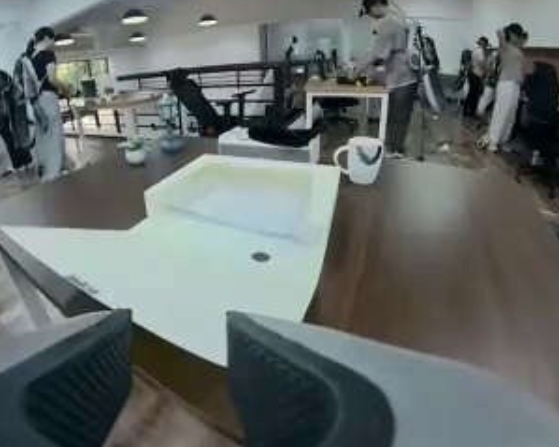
### quick q: the point at column 318, row 251 under 30 centimetres from the cam? Write 1 for yes and 0 for no.
0

### Quick check: how far is the point at column 359, row 116 from the point at column 120, row 178? Answer in a sentence.
distance from the point at column 359, row 116 to the point at column 120, row 178 is roughly 413.0 centimetres

### Which is nearer to the camera, would you say: the point at column 361, row 214 or the point at column 401, row 345? Answer in a sentence.
Comparing how far the point at column 361, row 214 and the point at column 401, row 345 are from the camera, the nearer is the point at column 401, row 345.

### How far does the camera sit from the point at column 204, row 187? Answer in a sentence.
The picture puts the point at column 204, row 187 at a depth of 56.8 centimetres.

### The point at column 120, row 178 or the point at column 128, row 260, farther from camera? Answer in a sentence.
Of the point at column 120, row 178 and the point at column 128, row 260, the more distant from the viewpoint is the point at column 120, row 178.

### Please report the distance between the lens and the point at column 359, row 116. Answer in a sentence.
Looking through the camera, the point at column 359, row 116 is about 415.8 centimetres away.

